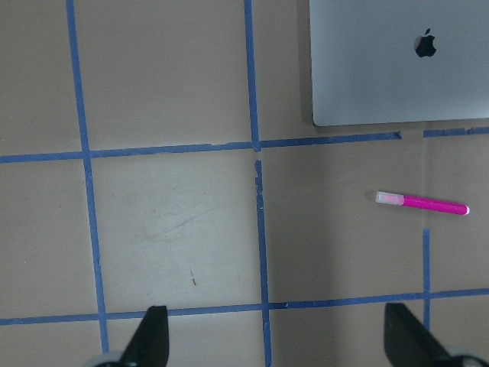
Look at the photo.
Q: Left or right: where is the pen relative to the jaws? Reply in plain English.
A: Right, I think.
